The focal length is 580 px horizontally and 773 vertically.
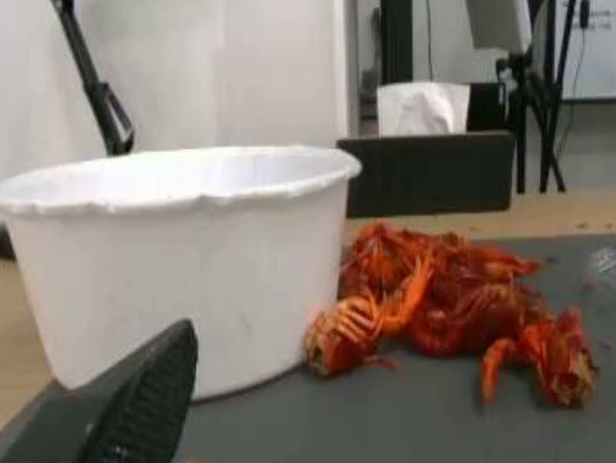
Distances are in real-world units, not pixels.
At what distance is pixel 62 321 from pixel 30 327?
6.44 inches

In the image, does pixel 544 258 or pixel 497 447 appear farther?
pixel 544 258

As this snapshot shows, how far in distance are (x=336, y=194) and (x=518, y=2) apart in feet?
3.66

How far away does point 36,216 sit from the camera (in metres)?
0.31

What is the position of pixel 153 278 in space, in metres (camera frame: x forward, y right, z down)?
(0.308, -0.078, 0.019)

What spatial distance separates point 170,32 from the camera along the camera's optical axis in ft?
2.83

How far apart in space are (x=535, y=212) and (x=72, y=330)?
0.58 m

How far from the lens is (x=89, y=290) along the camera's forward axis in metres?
0.32

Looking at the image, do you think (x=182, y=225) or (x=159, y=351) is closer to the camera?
(x=159, y=351)

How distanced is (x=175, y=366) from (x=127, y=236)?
19.8 centimetres

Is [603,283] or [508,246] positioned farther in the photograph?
[508,246]

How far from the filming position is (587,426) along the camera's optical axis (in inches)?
10.71

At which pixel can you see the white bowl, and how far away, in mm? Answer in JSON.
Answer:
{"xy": [177, 252], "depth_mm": 304}

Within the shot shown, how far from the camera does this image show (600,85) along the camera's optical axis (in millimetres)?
2602

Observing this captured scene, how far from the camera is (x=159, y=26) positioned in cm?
86.2

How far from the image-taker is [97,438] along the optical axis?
8.8cm

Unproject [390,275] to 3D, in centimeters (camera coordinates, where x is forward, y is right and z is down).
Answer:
(45.4, 6.7, 2.6)

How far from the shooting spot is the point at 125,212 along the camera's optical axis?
0.30m
